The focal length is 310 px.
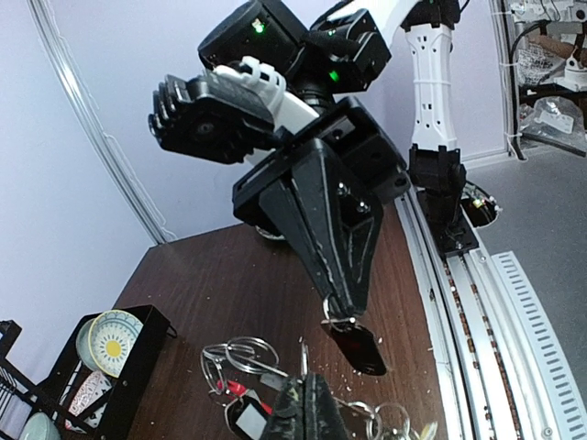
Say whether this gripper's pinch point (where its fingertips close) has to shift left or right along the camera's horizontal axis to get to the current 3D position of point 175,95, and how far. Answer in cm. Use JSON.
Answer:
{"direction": "left", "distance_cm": 4.8}

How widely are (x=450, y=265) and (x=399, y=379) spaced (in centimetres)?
20.3

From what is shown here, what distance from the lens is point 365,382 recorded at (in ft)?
1.124

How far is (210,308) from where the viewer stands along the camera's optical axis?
550 millimetres

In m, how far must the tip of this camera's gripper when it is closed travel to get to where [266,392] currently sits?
0.330

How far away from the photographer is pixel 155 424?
14.45 inches

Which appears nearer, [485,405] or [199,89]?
[199,89]

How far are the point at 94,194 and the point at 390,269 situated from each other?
743 mm

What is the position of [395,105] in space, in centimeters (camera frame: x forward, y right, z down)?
(61.2, 20.2, -26.7)

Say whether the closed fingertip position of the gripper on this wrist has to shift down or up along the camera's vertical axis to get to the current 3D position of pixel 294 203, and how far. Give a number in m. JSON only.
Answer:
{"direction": "up", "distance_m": 0.066}

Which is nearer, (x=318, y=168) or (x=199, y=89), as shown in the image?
(x=199, y=89)

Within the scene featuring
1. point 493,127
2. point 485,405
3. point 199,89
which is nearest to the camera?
point 199,89

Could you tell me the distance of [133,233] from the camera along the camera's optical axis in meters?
0.812

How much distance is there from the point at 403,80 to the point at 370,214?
1.756 ft

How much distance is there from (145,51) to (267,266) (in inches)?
22.65

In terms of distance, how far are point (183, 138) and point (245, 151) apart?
0.109ft

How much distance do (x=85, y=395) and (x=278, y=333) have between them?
366 millimetres

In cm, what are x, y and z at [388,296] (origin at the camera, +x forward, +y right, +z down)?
(44.0, 12.8, 10.1)

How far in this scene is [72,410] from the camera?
35.2 cm

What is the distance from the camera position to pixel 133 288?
2.312ft

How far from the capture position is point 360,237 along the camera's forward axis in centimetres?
17.0

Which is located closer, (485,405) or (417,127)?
(485,405)

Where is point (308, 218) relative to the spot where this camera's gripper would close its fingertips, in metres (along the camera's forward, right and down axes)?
(0.055, 0.002, -0.057)

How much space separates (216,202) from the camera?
822mm

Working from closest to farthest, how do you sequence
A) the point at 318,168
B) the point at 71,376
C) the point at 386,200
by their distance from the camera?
the point at 318,168, the point at 386,200, the point at 71,376

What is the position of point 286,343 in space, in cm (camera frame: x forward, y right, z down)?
(43.3, -2.3, 16.8)

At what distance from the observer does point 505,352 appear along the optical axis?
29.6 centimetres
